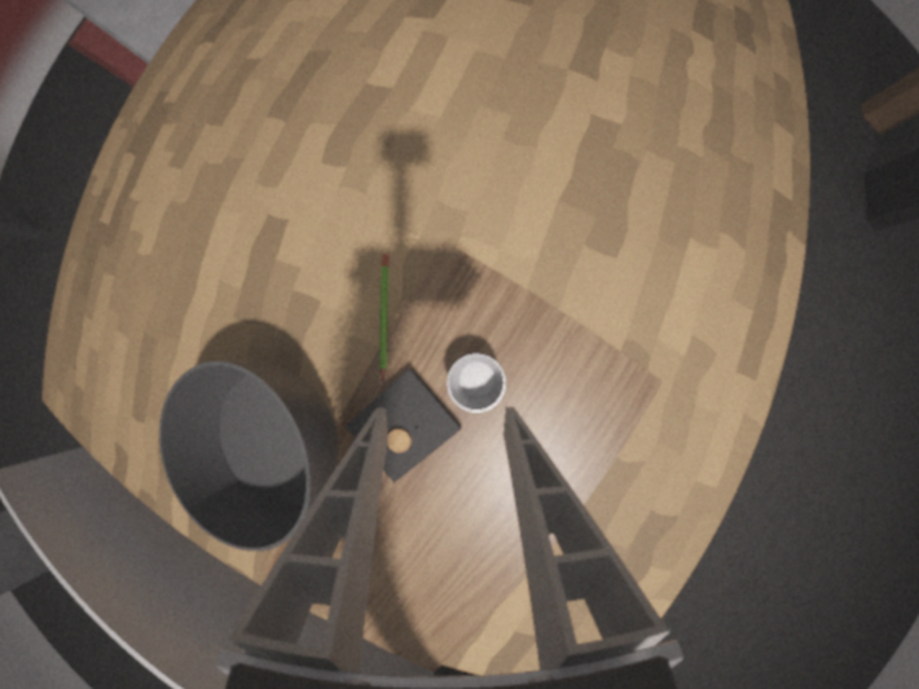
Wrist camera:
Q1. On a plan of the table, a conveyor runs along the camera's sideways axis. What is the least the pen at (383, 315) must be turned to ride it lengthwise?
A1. 89°

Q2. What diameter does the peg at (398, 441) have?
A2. 2.2cm

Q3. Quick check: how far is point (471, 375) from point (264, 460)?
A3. 25.0cm

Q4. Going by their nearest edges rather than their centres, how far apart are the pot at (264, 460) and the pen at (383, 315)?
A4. 6.3cm

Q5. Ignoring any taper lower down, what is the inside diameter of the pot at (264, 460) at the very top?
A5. 17.4cm

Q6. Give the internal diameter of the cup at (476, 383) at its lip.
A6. 4.7cm

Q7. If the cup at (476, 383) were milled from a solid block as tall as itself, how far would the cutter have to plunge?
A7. 3.9cm

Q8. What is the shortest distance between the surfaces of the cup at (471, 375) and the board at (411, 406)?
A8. 1.8cm

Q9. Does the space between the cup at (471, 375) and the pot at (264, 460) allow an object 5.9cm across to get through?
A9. yes

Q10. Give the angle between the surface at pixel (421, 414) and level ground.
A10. 0°

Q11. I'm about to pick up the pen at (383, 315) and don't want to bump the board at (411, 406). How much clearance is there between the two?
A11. 0.6cm

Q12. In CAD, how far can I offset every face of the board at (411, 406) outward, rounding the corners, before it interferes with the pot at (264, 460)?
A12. 1.3cm

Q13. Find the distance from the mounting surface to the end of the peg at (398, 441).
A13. 0.7cm

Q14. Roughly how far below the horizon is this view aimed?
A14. 86°

